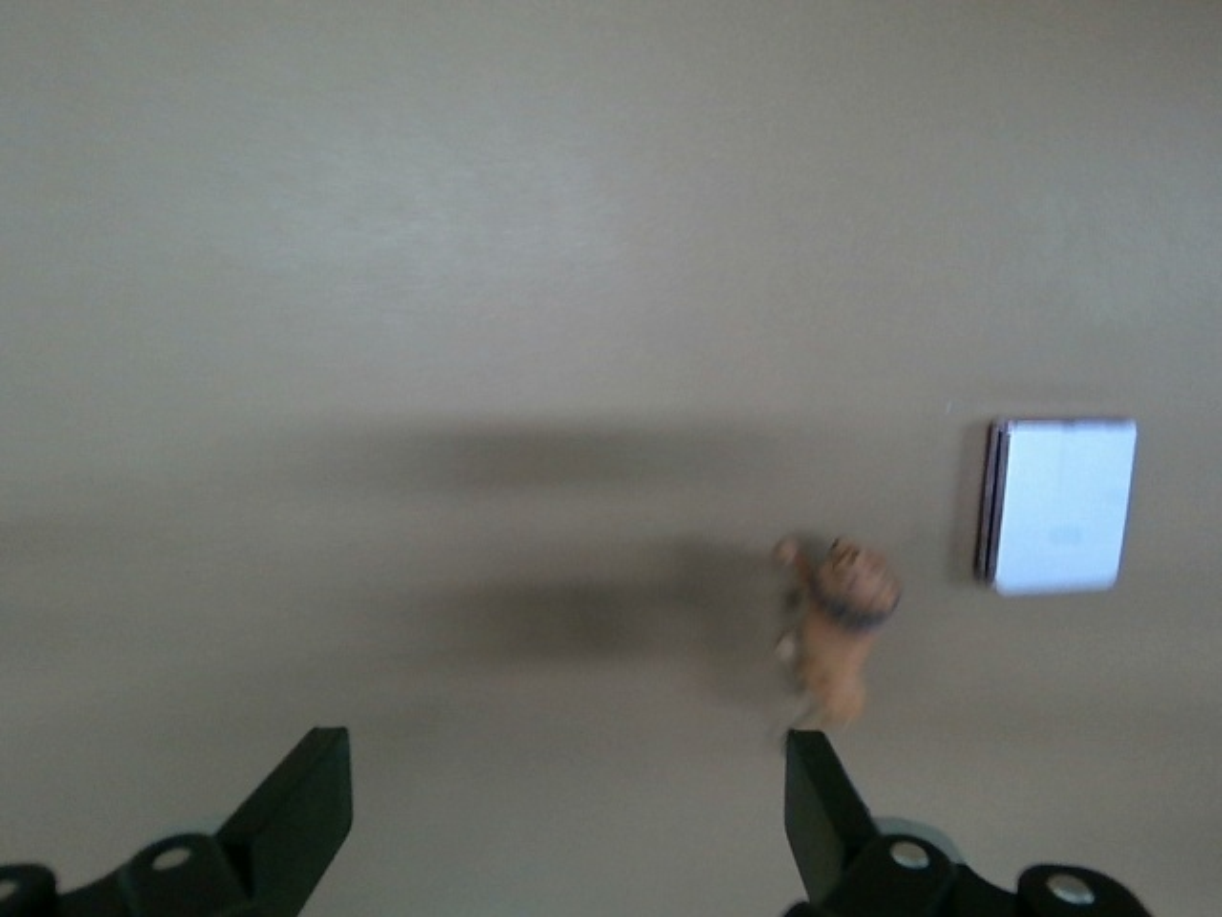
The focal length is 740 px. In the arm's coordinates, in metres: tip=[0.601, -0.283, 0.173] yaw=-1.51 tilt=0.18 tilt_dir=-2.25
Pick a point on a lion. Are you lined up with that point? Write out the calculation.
Lion: pixel (835, 644)
Where the gripper would land: (540, 517)
Offset right in the picture ≈ 0.129 m
Offset up in the picture ≈ -0.055 m
Picture right, in the arm's axes = (cos(yaw), sin(yaw)) = (cos(-1.51), sin(-1.51)) = (0.061, -0.998)
Picture up, in the arm's axes = (-sin(yaw), cos(yaw)) = (0.998, 0.061)
Move = offset right * picture right + offset up * picture up = 0.129 * (0.061, -0.998) + (-0.055) * (0.998, 0.061) = (-0.047, -0.132) m
Goal = tip + move = (0.601, -0.283) + (-0.047, -0.132) = (0.554, -0.415) m
Length of the move = sqrt((-0.047)^2 + (-0.132)^2) = 0.140 m
Lined up (within 0.02 m)? 0.140 >= 0.02, so no
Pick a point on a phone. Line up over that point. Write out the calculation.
Phone: pixel (1064, 501)
Where the gripper would land: (540, 517)
Offset right in the picture ≈ 0.267 m
Offset up in the picture ≈ -0.005 m (measured in the arm's xy plane; from this camera angle, the point appears above the landing spot)
Picture right, in the arm's axes = (cos(yaw), sin(yaw)) = (cos(-1.51), sin(-1.51)) = (0.061, -0.998)
Picture up, in the arm's axes = (-sin(yaw), cos(yaw)) = (0.998, 0.061)
Move = offset right * picture right + offset up * picture up = 0.267 * (0.061, -0.998) + (-0.005) * (0.998, 0.061) = (0.011, -0.267) m
Goal = tip + move = (0.601, -0.283) + (0.011, -0.267) = (0.612, -0.550) m
Length of the move = sqrt(0.011^2 + (-0.267)^2) = 0.267 m
Already lined up (within 0.02 m)? 0.267 >= 0.02, so no
